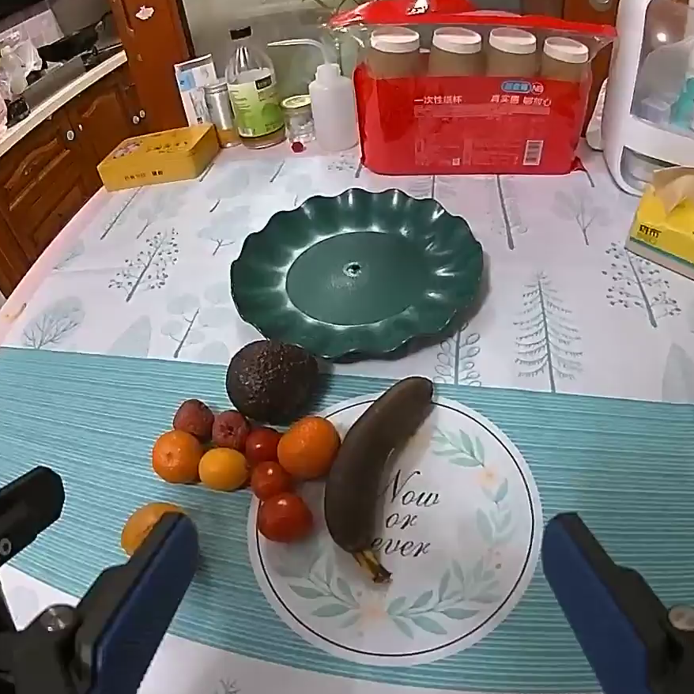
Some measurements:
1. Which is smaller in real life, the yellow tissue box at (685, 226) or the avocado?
avocado
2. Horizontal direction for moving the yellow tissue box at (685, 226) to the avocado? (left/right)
left
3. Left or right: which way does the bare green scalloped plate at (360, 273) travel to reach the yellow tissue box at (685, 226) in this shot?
right
